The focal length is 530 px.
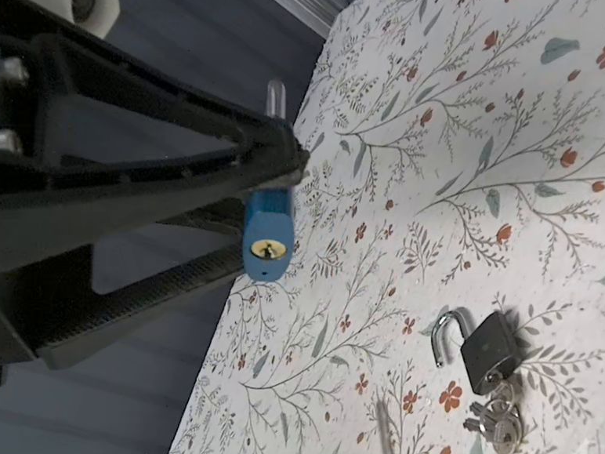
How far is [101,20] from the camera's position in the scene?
0.747 ft

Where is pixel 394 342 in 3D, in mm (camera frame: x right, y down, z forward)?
(63, 73, 347)

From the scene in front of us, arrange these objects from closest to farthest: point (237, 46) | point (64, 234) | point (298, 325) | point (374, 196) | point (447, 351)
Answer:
1. point (64, 234)
2. point (447, 351)
3. point (374, 196)
4. point (298, 325)
5. point (237, 46)

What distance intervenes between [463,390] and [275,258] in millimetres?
156

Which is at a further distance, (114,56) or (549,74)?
(549,74)

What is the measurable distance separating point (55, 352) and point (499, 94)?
0.302 m

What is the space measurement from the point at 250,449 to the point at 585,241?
34.7cm

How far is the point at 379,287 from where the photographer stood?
391mm

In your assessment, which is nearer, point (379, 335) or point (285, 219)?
point (285, 219)

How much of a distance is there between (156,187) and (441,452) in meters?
0.207

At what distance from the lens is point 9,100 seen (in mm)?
145

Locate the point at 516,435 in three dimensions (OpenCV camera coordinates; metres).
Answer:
(0.100, 0.092, 0.226)

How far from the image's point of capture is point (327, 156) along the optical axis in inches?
23.28

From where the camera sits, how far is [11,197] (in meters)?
0.124

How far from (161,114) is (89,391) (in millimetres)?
610

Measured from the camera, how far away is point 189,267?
0.183 metres

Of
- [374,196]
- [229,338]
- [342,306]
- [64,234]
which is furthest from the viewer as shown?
[229,338]

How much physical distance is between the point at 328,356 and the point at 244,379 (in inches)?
6.15

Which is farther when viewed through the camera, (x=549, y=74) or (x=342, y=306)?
(x=342, y=306)

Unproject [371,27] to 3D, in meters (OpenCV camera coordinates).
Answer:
(0.086, -0.216, 0.638)

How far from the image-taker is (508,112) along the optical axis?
13.25 inches

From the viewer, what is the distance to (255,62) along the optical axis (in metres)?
0.798

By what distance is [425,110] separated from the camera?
0.440 metres
